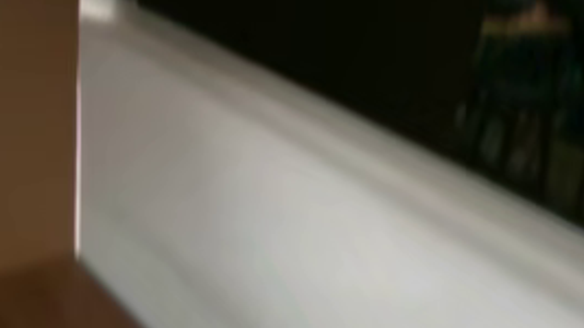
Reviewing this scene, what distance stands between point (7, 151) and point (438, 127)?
39.63 inches

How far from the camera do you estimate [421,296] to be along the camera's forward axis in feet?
1.89

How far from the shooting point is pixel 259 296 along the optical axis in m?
0.74

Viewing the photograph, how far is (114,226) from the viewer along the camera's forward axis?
37.61 inches

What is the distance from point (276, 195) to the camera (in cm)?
69.0

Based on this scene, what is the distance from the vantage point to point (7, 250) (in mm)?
983

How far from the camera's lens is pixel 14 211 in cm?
96.5

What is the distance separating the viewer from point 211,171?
0.77 metres

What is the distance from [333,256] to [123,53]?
38.8 cm

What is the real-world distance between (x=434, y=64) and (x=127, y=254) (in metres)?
0.84

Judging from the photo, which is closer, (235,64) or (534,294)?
(534,294)

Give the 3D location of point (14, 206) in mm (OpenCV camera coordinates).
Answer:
(-387, 60, 964)

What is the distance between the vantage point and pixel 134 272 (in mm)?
940

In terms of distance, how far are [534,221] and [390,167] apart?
12.3 centimetres

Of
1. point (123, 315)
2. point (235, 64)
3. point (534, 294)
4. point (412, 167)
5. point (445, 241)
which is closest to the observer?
point (534, 294)

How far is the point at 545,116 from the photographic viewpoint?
8.570ft

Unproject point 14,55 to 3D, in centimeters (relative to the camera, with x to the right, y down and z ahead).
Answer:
(-34.8, -13.5, 87.6)

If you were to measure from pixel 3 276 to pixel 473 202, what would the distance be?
0.71 meters

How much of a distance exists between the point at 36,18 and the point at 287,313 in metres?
0.49

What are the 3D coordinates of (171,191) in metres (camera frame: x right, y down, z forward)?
(-0.143, 0.033, 0.832)

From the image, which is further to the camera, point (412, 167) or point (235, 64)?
point (235, 64)

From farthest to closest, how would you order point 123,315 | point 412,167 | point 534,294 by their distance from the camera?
point 123,315, point 412,167, point 534,294

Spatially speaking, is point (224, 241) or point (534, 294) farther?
point (224, 241)
